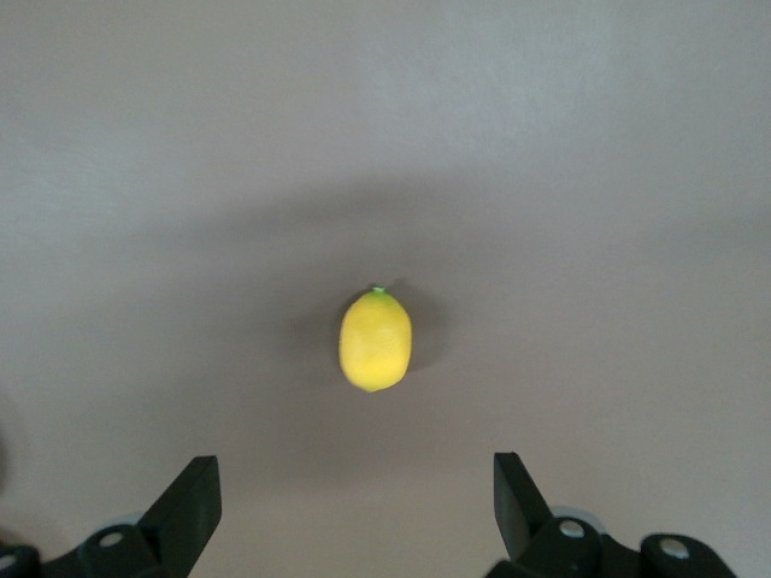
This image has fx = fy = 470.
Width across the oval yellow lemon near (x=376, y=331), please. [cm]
Probably around 6.2 centimeters.
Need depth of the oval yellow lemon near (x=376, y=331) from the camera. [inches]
Maybe 15.5 inches.
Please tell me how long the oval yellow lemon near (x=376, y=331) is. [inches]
Looks like 3.6 inches.
